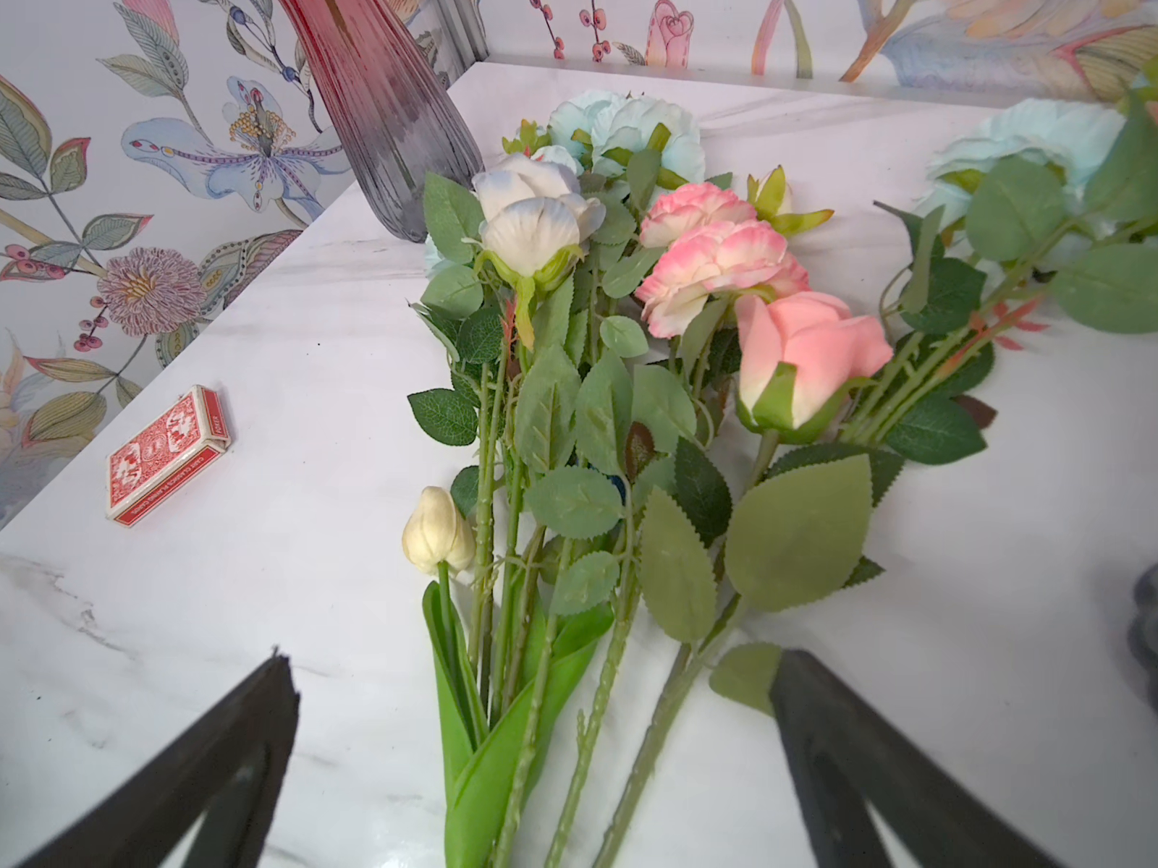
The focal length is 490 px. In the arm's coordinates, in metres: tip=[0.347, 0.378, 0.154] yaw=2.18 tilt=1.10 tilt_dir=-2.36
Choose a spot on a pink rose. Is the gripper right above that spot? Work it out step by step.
Pink rose: at (695, 206)
Going straight down, the gripper lands at: (637, 740)
Error right in the picture ≈ 0.065 m
Error up in the picture ≈ 0.213 m
Picture right, in the arm's axes = (cos(yaw), sin(yaw)) = (cos(2.18), sin(2.18)) = (-0.572, 0.820)
Picture up, in the arm's axes = (-sin(yaw), cos(yaw)) = (-0.820, -0.572)
Move = error right × picture right + error up × picture up = 0.065 × (-0.572, 0.820) + 0.213 × (-0.820, -0.572) = (-0.212, -0.069) m
Goal = tip + move = (0.347, 0.378) + (-0.212, -0.069) = (0.135, 0.309) m
Length of the move = √((-0.212)² + (-0.069)²) = 0.223 m
Lined up (within 0.02 m)? 0.223 ≥ 0.02, so no
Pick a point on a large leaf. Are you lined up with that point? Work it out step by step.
Large leaf: at (796, 534)
Going straight down, the gripper lands at: (637, 740)
Error right in the picture ≈ 0.074 m
Error up in the picture ≈ 0.062 m
Picture right, in the arm's axes = (cos(yaw), sin(yaw)) = (cos(2.18), sin(2.18)) = (-0.572, 0.820)
Picture up, in the arm's axes = (-sin(yaw), cos(yaw)) = (-0.820, -0.572)
Move = error right × picture right + error up × picture up = 0.074 × (-0.572, 0.820) + 0.062 × (-0.820, -0.572) = (-0.093, 0.025) m
Goal = tip + move = (0.347, 0.378) + (-0.093, 0.025) = (0.254, 0.403) m
Length of the move = √((-0.093)² + 0.025²) = 0.096 m
Lined up (within 0.02 m)? 0.096 ≥ 0.02, so no
